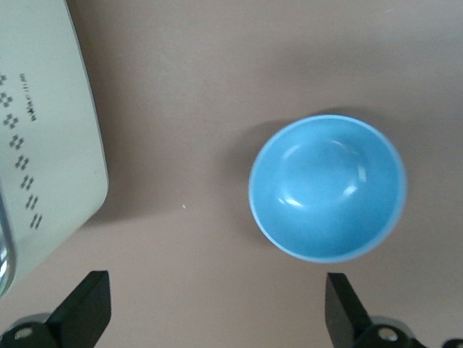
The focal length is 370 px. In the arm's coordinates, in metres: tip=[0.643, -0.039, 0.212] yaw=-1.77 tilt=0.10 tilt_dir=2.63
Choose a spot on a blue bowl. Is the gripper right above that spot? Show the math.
Blue bowl: at (327, 192)
Where the gripper would land: (237, 178)
Error right in the picture: about 0.089 m
Error up in the picture: about -0.010 m
Picture right, in the arm's axes = (cos(yaw), sin(yaw)) = (cos(-1.77), sin(-1.77)) = (-0.198, -0.980)
Picture up, in the arm's axes = (-sin(yaw), cos(yaw)) = (0.980, -0.198)
Move = error right * picture right + error up * picture up = 0.089 * (-0.198, -0.980) + (-0.010) * (0.980, -0.198) = (-0.027, -0.085) m
New position = tip + move = (0.643, -0.039) + (-0.027, -0.085) = (0.616, -0.124) m
Length of the move = sqrt((-0.027)^2 + (-0.085)^2) = 0.089 m
Lined up (within 0.02 m)? 0.089 >= 0.02, so no
